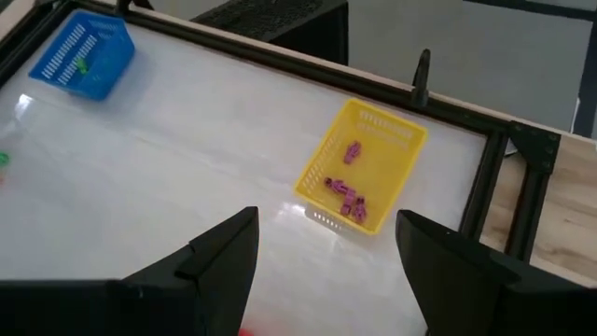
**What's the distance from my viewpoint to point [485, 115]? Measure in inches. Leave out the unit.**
16.3

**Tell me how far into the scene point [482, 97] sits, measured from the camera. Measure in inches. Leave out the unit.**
49.8

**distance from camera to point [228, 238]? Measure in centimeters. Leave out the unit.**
7.8

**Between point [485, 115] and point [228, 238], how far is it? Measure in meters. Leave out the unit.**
0.444

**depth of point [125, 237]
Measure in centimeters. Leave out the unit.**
42.1

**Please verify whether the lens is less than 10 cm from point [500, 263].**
Yep

